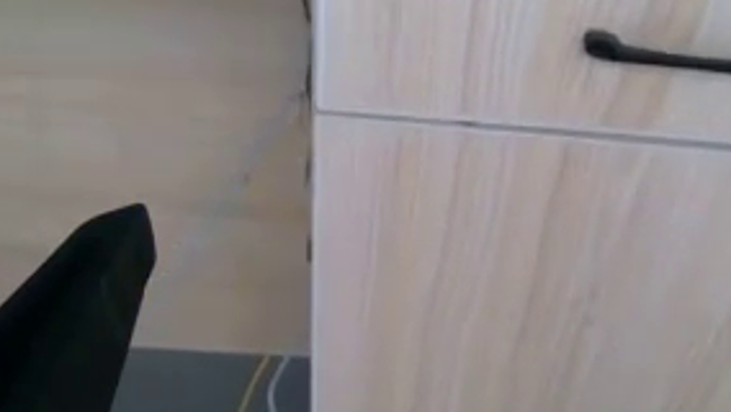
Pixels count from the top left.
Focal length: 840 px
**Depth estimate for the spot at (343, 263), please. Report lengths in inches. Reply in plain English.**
The distance between the lens and the spot at (343, 263) is 26.1 in.

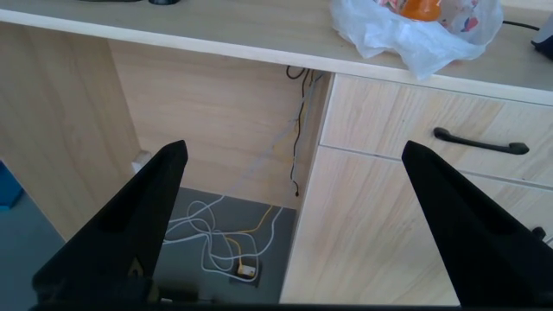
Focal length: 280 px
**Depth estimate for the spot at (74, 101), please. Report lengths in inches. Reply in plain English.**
The distance between the lens and the spot at (74, 101) is 35.8 in.

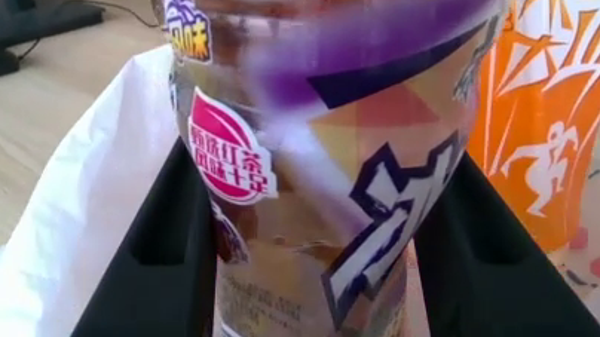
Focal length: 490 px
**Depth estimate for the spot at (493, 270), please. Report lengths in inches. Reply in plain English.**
The distance between the lens and the spot at (493, 270) is 3.2 in.

